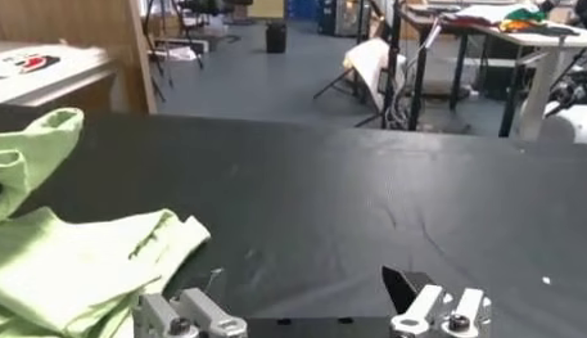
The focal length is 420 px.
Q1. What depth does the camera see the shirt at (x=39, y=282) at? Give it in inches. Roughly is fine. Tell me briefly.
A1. The distance between the lens and the shirt at (x=39, y=282) is 11 inches.

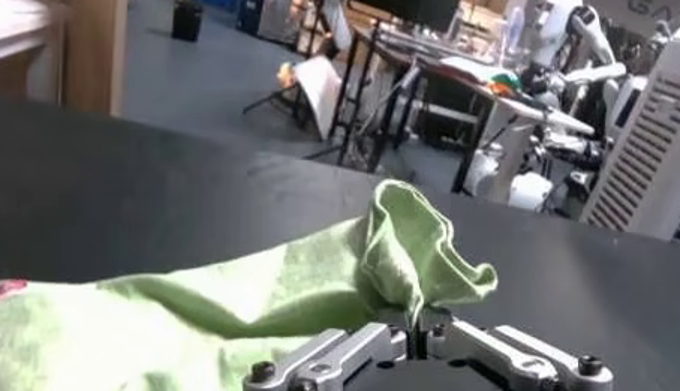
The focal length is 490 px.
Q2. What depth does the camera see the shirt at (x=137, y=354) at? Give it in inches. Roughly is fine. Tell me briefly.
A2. The distance between the lens and the shirt at (x=137, y=354) is 10 inches.

